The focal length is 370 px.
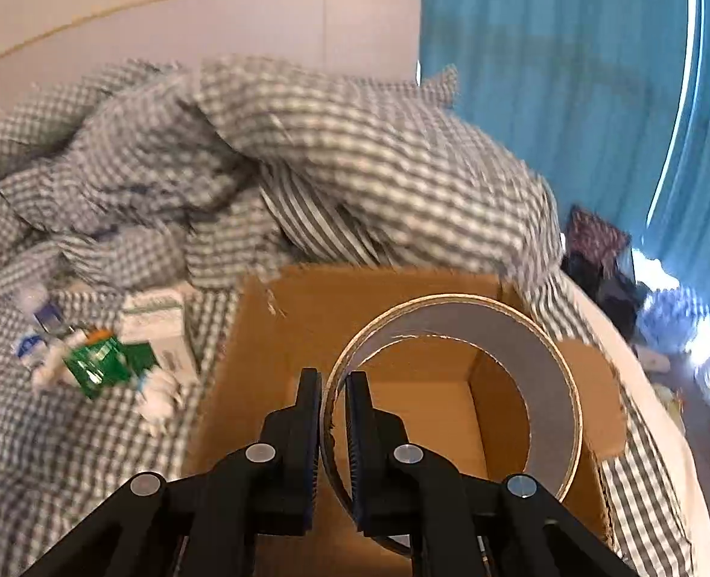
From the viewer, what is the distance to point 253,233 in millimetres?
505

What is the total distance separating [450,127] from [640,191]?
1926mm

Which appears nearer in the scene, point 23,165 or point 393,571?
point 393,571

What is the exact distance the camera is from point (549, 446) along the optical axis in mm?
123

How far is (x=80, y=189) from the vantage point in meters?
0.47

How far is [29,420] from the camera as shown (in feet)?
1.04

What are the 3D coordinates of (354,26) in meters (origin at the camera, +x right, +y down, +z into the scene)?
(0.012, -0.894, 1.051)

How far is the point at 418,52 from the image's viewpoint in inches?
44.71

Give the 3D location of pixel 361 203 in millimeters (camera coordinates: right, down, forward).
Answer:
(7, -80, 346)

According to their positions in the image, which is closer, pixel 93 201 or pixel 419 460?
pixel 419 460

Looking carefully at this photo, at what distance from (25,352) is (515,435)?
0.64 metres

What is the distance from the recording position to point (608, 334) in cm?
46.4

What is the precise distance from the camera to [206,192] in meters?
0.47

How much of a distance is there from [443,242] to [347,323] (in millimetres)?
122

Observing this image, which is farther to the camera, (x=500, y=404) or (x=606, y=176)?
(x=606, y=176)

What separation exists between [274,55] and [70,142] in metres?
0.84

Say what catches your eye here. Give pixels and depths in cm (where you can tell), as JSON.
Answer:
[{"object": "cardboard box", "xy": [291, 338], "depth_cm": 37.7}, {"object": "green packet", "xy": [104, 363], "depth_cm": 38.0}, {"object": "grey tape roll", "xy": [544, 363], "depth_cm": 13.1}, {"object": "bed", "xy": [651, 493]}, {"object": "white carton", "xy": [158, 314], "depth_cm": 37.6}]

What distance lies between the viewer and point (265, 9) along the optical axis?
97.8 cm
